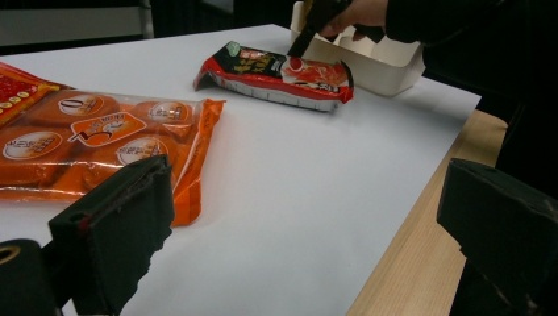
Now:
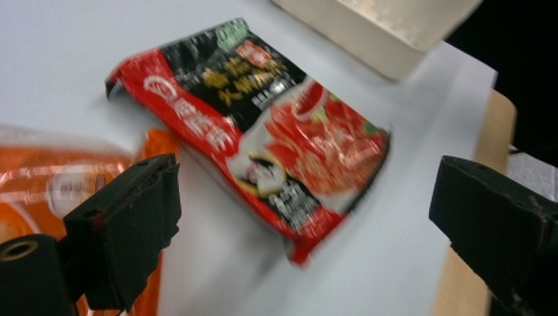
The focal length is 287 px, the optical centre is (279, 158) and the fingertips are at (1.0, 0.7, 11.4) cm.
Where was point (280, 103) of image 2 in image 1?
[284, 68]
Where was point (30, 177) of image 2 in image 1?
[139, 110]
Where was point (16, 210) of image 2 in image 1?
[132, 117]
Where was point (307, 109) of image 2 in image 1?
[298, 67]
